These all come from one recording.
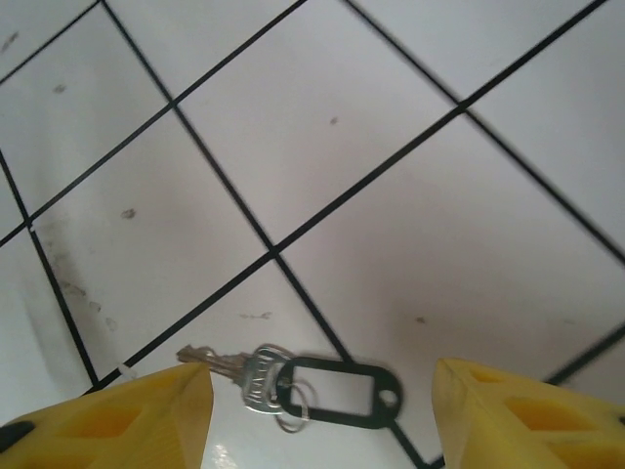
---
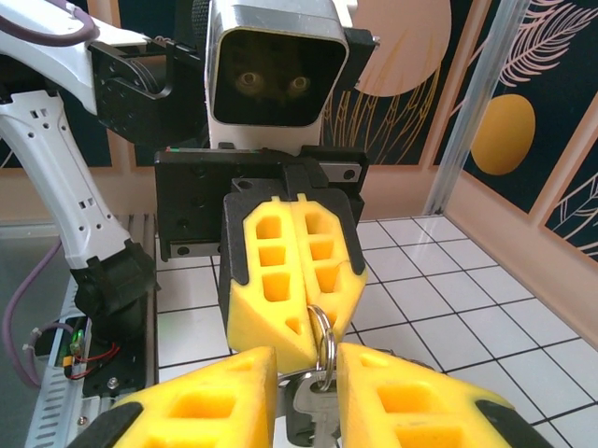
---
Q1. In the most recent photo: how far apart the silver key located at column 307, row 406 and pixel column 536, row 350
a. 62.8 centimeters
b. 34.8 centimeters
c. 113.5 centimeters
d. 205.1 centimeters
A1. a. 62.8 centimeters

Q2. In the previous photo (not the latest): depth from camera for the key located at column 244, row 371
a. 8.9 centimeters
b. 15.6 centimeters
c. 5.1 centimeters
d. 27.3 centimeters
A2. b. 15.6 centimeters

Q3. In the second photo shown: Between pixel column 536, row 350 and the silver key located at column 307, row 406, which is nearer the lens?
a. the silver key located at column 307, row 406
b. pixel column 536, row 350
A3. a. the silver key located at column 307, row 406

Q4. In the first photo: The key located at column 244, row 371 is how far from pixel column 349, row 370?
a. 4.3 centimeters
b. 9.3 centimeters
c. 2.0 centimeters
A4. a. 4.3 centimeters

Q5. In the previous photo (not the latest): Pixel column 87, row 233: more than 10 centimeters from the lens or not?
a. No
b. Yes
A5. b. Yes

